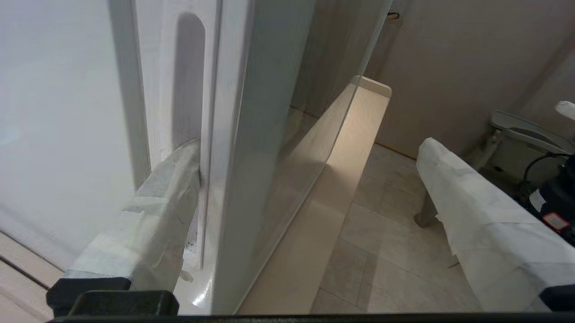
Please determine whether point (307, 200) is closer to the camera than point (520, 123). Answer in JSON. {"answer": true}
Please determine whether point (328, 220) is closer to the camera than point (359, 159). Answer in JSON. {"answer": true}
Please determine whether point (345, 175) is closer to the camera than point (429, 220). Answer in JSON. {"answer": true}
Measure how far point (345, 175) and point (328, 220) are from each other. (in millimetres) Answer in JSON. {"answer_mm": 125}
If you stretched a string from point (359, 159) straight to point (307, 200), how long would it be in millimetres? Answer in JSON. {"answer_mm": 187}
